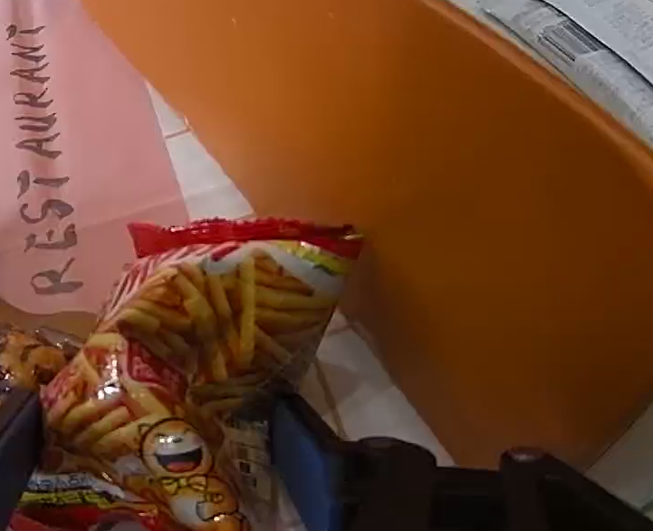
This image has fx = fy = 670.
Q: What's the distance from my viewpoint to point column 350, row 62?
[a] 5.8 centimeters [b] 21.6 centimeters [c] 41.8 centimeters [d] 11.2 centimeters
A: [d]
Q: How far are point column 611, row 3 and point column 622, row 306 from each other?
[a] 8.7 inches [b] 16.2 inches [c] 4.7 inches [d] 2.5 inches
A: [a]
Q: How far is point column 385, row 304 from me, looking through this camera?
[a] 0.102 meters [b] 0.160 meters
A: [b]
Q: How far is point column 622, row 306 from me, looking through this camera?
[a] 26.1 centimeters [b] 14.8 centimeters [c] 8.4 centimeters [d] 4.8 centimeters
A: [c]
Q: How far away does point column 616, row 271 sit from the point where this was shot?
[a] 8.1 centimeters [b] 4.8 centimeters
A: [a]
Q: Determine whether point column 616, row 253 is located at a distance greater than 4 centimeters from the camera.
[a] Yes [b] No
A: [a]
